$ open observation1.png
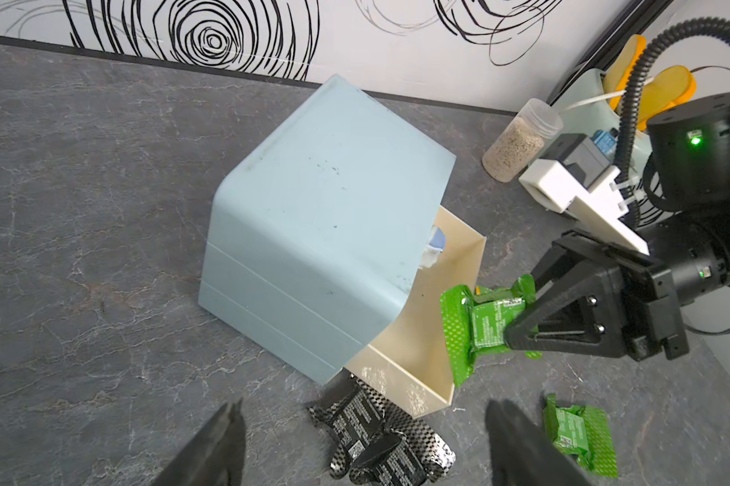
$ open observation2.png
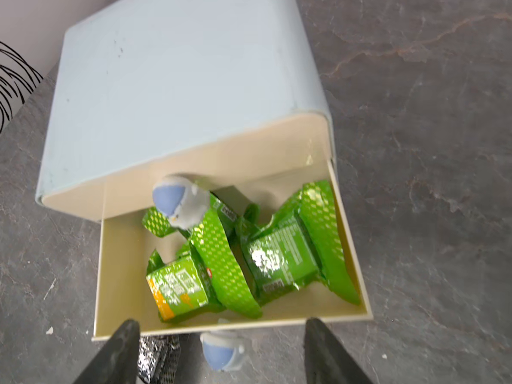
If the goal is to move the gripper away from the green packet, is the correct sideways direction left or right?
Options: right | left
right
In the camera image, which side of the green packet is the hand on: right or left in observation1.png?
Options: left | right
left
